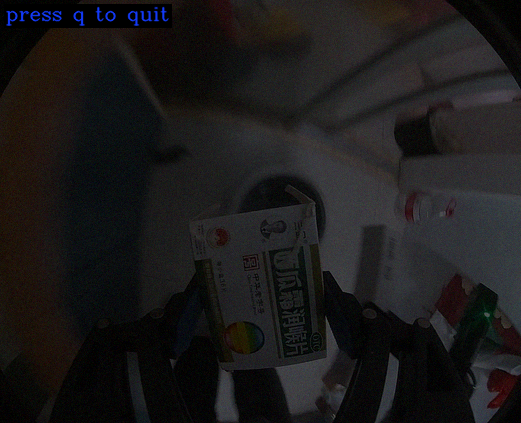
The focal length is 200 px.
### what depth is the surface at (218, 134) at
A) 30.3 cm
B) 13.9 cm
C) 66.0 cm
C

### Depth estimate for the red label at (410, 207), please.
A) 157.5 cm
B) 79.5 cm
B

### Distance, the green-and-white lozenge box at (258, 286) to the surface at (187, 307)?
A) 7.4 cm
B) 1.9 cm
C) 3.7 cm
C

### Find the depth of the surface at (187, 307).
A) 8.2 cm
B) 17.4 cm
A

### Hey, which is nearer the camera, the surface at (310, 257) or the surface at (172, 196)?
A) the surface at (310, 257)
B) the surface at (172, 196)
A

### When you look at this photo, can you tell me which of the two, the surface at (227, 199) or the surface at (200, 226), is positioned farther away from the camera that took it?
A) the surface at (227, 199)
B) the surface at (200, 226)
A

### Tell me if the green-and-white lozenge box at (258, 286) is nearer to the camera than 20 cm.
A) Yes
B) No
A

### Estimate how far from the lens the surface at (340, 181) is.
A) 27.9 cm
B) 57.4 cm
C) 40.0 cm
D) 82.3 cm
D

